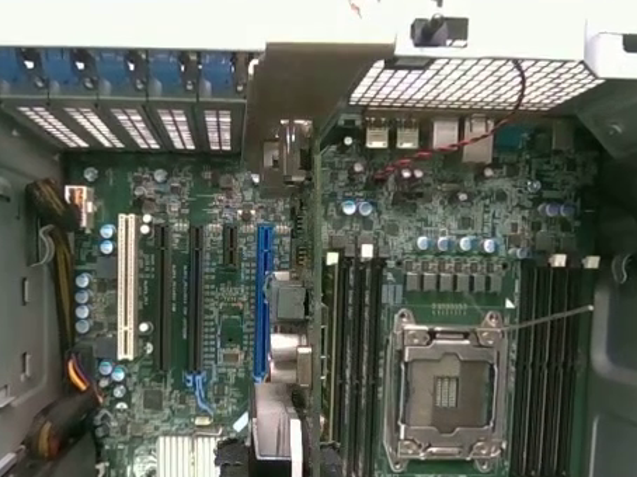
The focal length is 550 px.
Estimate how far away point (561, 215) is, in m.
0.34
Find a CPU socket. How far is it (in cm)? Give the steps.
Position in the image: (445, 386)
Edges: (443, 459), (447, 327)
Size in pixels = √((447 − 443)² + (459 − 327)²) = 132 px
Physical size ≈ 8.3 cm
Depth = focal length × physical size ÷ size in pixels = 550 × 8.3 ÷ 132 = 34.6 cm
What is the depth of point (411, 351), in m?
0.34
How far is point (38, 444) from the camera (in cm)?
27.2
